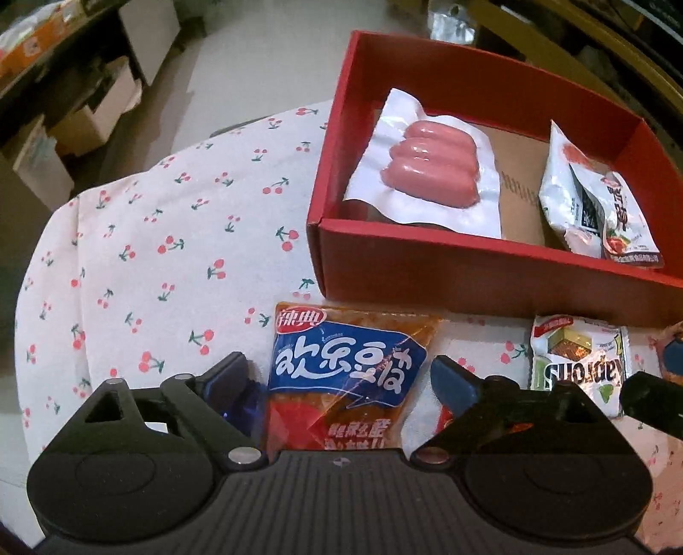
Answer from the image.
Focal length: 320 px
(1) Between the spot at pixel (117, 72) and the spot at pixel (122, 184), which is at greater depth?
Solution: The spot at pixel (117, 72) is further.
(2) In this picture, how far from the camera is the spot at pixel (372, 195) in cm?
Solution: It's about 13.0 cm away.
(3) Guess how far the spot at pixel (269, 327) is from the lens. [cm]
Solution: Looks like 16.0 cm.
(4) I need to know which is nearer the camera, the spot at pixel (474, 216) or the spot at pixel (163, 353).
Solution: That's the spot at pixel (474, 216).
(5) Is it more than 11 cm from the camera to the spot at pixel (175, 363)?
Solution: yes
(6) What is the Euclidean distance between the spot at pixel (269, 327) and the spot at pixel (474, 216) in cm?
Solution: Estimated: 11.3 cm.
